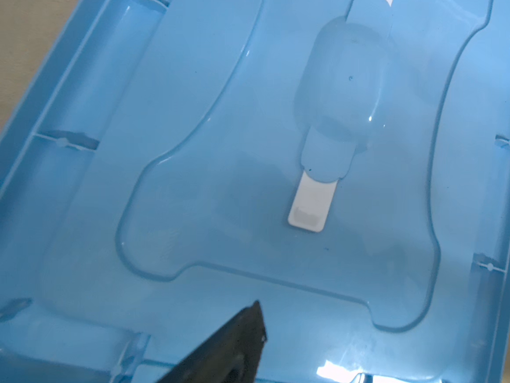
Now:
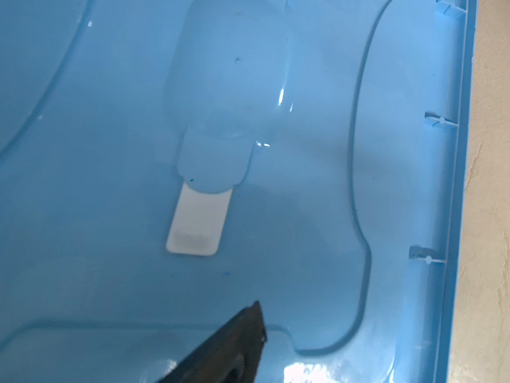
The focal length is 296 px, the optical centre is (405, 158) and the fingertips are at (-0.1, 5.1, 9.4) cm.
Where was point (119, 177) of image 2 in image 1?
[260, 160]
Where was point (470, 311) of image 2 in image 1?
out of view
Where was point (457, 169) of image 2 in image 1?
out of view
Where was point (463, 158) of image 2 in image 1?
out of view
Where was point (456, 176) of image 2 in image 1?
out of view
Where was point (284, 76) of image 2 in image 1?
[381, 94]
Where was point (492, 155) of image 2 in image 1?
out of view
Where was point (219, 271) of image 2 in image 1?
[322, 245]
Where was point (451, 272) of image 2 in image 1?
out of view
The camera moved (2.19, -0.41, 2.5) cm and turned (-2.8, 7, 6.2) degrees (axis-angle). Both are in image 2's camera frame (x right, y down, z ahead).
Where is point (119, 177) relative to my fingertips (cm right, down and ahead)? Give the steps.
Match in image 1: (260, 160)
Lens distortion: small
With the camera's turn undone = (260, 160) rotated by (2.8, -7, -6.2) degrees = (213, 164)
Disparity in x = 213 − 119 = 94 px
Pixels from centre = 213 − 405 = -192 px
Depth = (focal length × move right − pixels from centre × move ahead) ÷ disparity = (296 × 2.19 − (-192) × 2.5) ÷ 94 = (648.24 − (-480)) ÷ 94 = 1128.24 ÷ 94 = 12.0 cm
Right of the camera = (x − centre x) × depth ÷ focal length = (119 − 405) × 12.0 ÷ 296 = -11.6 cm
Down from the camera = (y − centre y) × depth ÷ focal length = (177 − 158) × 12.0 ÷ 296 = 0.8 cm
Offset = (right, down, depth) − fingertips = (-11.6, 0.8, 12.0) − (-0.1, 5.1, 9.4) = (-11.5, -4.3, 2.6) cm
Between the fingers? no
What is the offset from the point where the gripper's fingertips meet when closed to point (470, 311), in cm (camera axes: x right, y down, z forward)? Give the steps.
Match in image 1: out of view, so can't triangulate
Depth by eye ≈ 17.6 cm
Right of the camera ≈ 3.9 cm
Down from the camera ≈ 8.5 cm
Offset = (right, down, depth) − fingertips = (3.9, 8.5, 17.6) − (-0.1, 5.1, 9.4) = (4.0, 3.4, 8.2) cm
Between the fingers? no
